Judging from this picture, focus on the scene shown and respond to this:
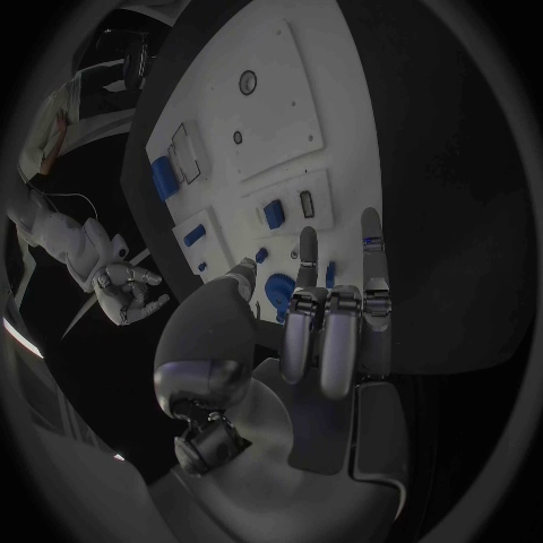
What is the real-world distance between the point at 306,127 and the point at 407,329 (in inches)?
10.23

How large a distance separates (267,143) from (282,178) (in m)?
0.04

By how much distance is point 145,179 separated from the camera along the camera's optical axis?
29.9 centimetres

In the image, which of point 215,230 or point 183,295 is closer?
point 215,230

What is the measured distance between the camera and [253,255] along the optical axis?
0.25 m

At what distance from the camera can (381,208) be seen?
0.13 metres

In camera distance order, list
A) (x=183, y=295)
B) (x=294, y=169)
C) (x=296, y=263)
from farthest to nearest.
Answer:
1. (x=183, y=295)
2. (x=296, y=263)
3. (x=294, y=169)

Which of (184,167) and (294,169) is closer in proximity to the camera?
(294,169)

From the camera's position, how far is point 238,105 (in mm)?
127

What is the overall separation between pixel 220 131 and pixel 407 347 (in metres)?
0.39

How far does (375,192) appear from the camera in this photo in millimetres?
123

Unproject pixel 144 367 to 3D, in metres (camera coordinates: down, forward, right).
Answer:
(0.746, 1.088, -1.275)

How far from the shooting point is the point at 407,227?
0.12 metres

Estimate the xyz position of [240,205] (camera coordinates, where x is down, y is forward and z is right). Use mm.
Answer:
(-72, 196, -45)

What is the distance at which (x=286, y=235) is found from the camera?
0.653 feet

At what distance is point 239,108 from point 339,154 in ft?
0.37

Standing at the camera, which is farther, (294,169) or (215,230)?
(215,230)

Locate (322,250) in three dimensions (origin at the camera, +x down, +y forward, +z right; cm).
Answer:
(-2.2, 18.5, 6.0)

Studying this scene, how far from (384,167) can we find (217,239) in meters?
0.24

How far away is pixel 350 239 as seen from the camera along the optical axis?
160mm

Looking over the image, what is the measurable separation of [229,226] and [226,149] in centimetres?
10.0

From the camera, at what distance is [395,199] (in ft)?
0.39

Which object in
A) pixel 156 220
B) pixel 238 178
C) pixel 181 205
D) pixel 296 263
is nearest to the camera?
pixel 238 178
